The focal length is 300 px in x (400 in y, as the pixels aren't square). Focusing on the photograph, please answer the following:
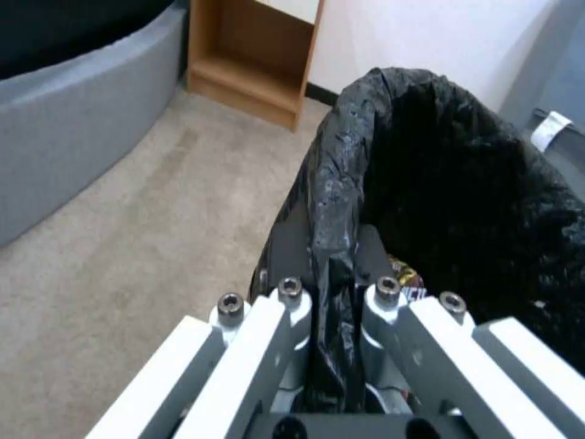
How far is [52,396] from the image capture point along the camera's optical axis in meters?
0.379

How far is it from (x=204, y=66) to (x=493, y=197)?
1.015 meters

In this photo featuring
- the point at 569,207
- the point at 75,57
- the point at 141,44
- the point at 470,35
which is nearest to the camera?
the point at 569,207

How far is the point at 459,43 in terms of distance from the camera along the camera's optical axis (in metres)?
1.163

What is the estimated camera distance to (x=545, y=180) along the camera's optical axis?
0.612ft

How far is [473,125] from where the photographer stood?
0.595ft

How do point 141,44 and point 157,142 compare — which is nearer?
point 141,44

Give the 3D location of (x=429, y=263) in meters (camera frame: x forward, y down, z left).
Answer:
(0.233, 0.027, -0.108)

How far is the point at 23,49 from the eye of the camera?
1.511ft

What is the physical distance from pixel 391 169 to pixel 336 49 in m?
1.152

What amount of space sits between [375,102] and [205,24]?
1.055 meters

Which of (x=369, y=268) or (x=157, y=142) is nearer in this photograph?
(x=369, y=268)

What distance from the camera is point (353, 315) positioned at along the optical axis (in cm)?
9.2

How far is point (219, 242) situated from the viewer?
2.065 feet

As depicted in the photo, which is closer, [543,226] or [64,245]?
[543,226]

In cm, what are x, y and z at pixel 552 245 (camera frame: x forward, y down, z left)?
(19.2, 1.3, -17.0)

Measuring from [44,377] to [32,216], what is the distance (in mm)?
240

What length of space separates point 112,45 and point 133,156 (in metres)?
0.189

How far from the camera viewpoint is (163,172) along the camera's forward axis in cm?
72.2

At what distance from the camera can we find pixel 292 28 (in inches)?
46.78

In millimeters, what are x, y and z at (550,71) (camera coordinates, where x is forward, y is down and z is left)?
(1038, -386, -910)

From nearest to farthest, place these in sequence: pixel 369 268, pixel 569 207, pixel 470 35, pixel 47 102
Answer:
pixel 369 268 < pixel 569 207 < pixel 47 102 < pixel 470 35

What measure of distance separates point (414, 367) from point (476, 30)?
138.5cm
